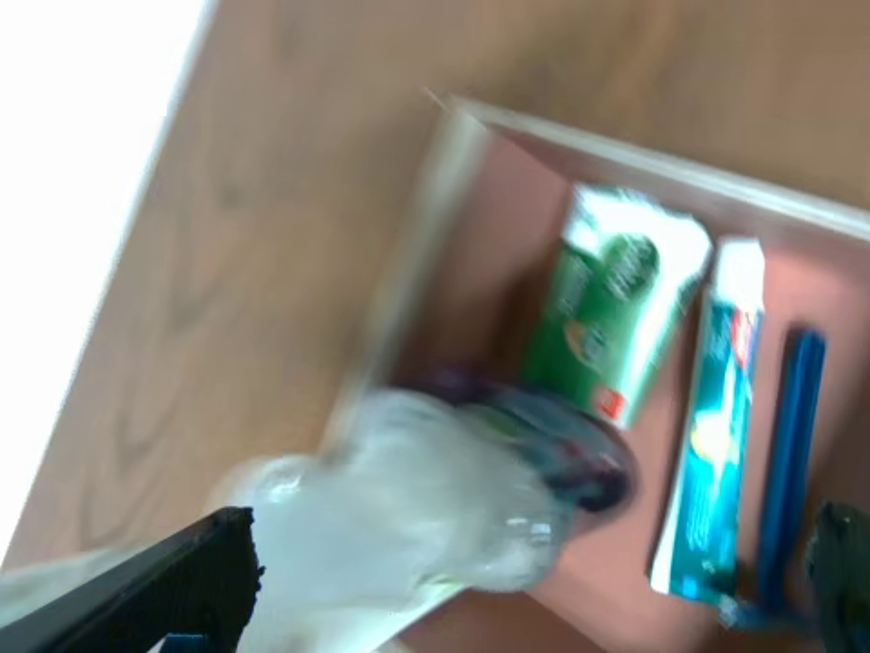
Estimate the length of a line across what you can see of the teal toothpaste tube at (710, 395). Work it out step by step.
True size ≈ 14.2 cm
Endpoints: (691, 598), (726, 241)
Apparent size = √((726 - 691)² + (598 - 241)²) = 359 px
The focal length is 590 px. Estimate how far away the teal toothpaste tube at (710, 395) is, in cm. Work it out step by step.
Depth = focal length × true size / apparent size = 590 × 14.2 / 359 = 23.3 cm
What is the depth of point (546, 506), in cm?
17.4
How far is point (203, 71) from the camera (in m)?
0.413
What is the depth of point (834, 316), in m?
0.226
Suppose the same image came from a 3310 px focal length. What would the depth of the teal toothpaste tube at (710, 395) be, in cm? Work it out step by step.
Depth = focal length × true size / apparent size = 3310 × 14.2 / 359 = 130.9 cm
